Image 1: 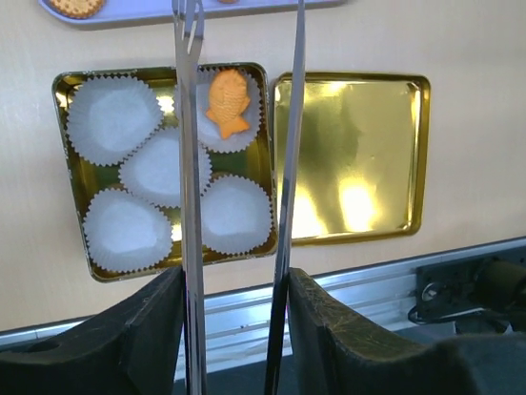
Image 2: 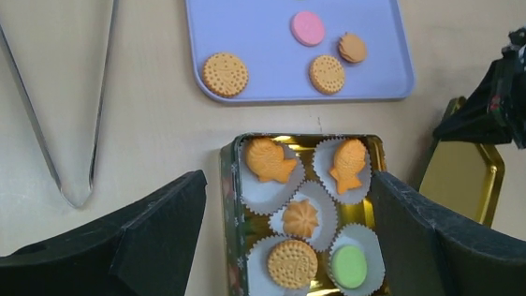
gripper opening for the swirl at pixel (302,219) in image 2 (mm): 36
